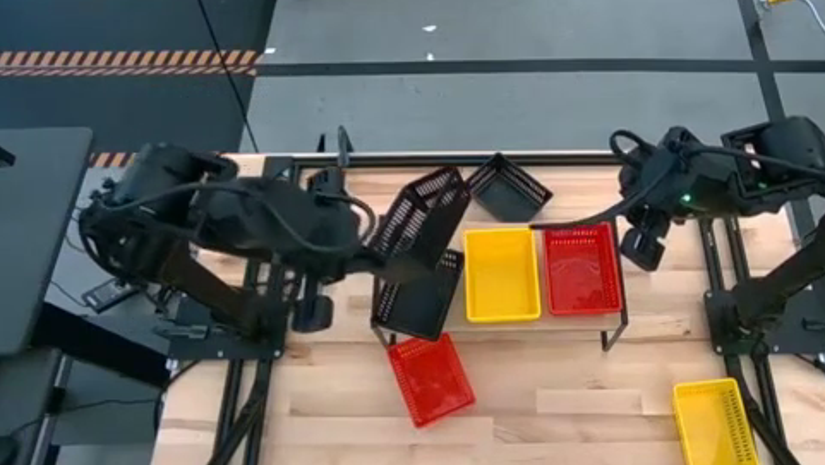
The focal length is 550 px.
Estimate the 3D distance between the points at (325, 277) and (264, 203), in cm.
13.6
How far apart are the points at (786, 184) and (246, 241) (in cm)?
49.2
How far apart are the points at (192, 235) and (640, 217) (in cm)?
48.1
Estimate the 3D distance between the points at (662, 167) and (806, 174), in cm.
12.8
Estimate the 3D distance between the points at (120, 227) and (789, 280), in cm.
87.0
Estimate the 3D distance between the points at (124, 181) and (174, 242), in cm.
25.7
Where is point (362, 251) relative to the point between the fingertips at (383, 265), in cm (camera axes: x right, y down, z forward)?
-1.7, -1.7, -3.2
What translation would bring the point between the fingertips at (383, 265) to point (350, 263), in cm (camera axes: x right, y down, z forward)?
-2.5, -0.4, -5.5
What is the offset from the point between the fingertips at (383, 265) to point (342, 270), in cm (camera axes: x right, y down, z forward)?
-3.1, 0.3, -6.9
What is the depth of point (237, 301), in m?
0.88
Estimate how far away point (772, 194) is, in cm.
51.6
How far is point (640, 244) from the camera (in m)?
0.63
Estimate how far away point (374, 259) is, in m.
0.65
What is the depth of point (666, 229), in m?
0.67
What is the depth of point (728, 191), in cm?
53.7
